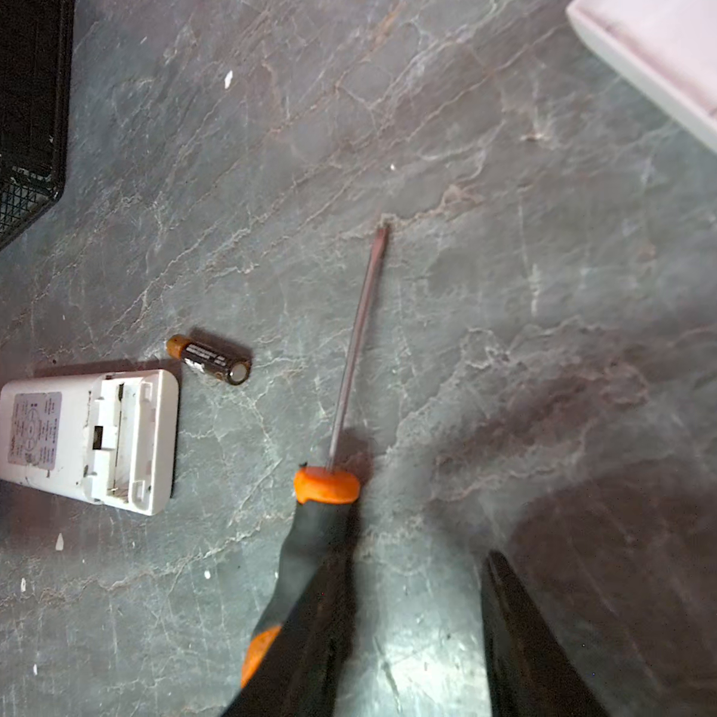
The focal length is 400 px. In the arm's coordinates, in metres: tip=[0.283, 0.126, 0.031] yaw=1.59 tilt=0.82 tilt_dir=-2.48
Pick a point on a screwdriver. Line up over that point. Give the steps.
Screwdriver: pixel (327, 489)
Spot straight below the gripper: (440, 554)
Gap right in the picture ~ -0.030 m
Gap up in the picture ~ 0.016 m
Picture right, in the arm's axes = (cos(yaw), sin(yaw)) = (cos(1.59), sin(1.59)) = (-0.019, 1.000)
Picture up, in the arm's axes = (-sin(yaw), cos(yaw)) = (-1.000, -0.019)
Move = gap right * picture right + gap up * picture up = -0.030 * (-0.019, 1.000) + 0.016 * (-1.000, -0.019) = (-0.015, -0.030) m
Goal = tip + move = (0.283, 0.126) + (-0.015, -0.030) = (0.268, 0.096) m
Distance to move = sqrt((-0.015)**2 + (-0.030)**2) = 0.034 m
Lined up before moving (within 0.02 m)? 0.034 >= 0.02, so no
